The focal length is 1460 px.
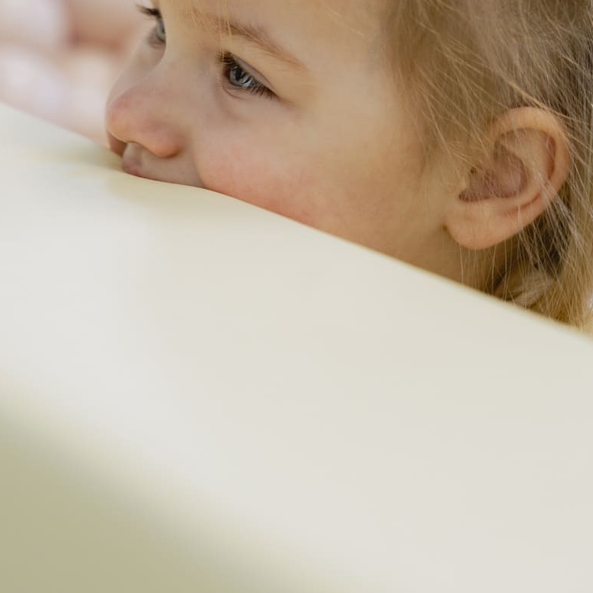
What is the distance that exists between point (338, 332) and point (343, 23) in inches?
9.3

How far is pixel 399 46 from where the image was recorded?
1.73ft

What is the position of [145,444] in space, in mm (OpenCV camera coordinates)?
(-28, 27, 273)

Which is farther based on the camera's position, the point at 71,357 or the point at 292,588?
the point at 71,357

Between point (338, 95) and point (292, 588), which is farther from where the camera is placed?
point (338, 95)

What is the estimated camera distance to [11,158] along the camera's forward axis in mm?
416

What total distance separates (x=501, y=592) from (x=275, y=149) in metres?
0.32

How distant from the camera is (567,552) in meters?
0.24

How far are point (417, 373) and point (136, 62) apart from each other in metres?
0.33

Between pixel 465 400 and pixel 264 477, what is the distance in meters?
0.05

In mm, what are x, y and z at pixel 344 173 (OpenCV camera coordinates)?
(18, -46, 544)

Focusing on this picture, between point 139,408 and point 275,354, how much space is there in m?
0.03

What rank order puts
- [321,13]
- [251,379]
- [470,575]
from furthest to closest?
[321,13] > [251,379] > [470,575]

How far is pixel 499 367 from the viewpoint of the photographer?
0.30m

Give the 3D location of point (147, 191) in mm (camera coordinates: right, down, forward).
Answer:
(-41, -29, 407)

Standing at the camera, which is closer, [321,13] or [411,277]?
[411,277]

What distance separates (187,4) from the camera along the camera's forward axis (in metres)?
0.54

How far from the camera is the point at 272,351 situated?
30cm

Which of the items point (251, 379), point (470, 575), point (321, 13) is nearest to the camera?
point (470, 575)

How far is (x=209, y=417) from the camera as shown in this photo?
0.92ft

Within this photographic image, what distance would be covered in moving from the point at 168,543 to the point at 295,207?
0.95 ft

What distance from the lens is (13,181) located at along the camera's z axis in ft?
1.31

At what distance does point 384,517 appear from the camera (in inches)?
10.0
